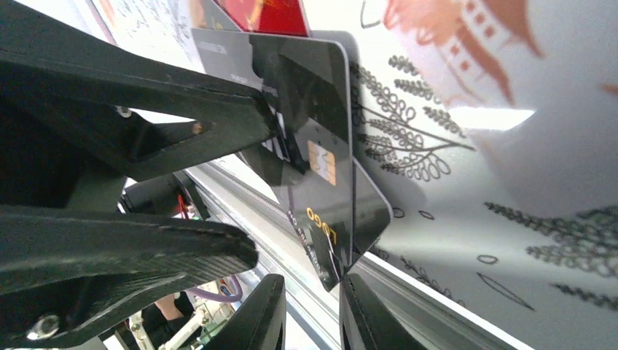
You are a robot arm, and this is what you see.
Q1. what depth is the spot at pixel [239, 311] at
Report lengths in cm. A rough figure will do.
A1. 7cm

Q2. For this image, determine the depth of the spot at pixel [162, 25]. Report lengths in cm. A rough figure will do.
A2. 15cm

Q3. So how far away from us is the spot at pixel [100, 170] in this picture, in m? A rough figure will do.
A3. 0.12m

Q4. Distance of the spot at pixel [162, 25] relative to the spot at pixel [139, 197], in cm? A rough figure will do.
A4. 29cm

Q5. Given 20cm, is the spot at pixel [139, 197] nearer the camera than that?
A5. nope

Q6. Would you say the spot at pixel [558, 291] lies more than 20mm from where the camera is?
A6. yep

